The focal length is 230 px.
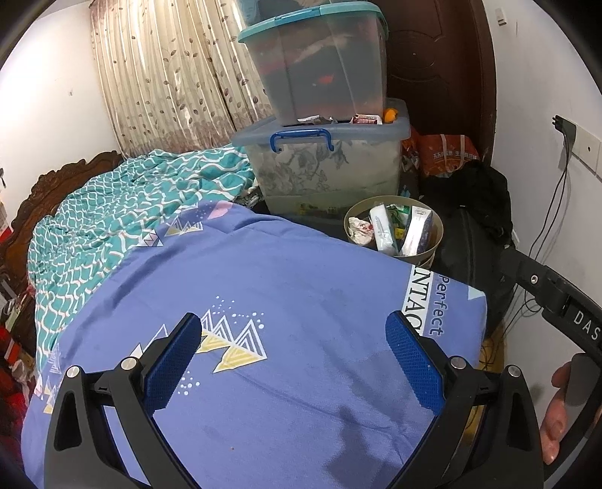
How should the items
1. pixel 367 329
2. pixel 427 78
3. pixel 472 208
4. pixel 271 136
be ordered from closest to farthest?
1. pixel 367 329
2. pixel 271 136
3. pixel 472 208
4. pixel 427 78

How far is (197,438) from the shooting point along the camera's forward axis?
188 mm

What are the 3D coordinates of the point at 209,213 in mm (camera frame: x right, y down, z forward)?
(-229, -105, 576)

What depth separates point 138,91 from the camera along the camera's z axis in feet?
3.79

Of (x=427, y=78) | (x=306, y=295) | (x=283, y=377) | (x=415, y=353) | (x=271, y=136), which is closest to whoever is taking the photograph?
(x=415, y=353)

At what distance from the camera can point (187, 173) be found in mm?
924

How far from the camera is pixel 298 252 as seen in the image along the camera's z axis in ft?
1.32

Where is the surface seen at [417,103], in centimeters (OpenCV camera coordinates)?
(68.2, -83.1, 95.0)

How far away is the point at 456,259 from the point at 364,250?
44.4 centimetres

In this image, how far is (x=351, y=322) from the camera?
28.3 centimetres

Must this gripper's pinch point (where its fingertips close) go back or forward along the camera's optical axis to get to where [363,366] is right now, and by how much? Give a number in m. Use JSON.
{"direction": "forward", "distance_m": 0.104}

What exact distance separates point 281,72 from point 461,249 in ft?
2.39

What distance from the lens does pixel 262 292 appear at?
1.156 ft

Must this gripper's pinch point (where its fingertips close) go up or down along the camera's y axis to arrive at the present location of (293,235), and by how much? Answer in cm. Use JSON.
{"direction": "up", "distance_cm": 6.8}

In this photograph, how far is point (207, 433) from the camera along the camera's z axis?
0.19m

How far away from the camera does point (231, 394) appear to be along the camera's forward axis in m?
0.23

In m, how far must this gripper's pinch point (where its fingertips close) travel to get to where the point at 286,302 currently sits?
0.20

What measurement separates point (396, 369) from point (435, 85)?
137.8 centimetres

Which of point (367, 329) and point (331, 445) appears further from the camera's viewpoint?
point (367, 329)

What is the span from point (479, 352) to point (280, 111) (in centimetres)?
66.0

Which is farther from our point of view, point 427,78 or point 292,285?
point 427,78

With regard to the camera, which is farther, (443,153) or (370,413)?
(443,153)

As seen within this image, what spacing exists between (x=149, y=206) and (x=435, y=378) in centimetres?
101.3

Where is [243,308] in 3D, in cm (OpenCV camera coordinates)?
(-7.8, 8.5, 33.7)

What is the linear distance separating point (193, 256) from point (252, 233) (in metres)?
0.14

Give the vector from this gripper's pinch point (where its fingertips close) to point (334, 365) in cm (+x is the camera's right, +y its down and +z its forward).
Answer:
(4.6, 9.6, 11.4)

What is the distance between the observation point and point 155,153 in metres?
1.25
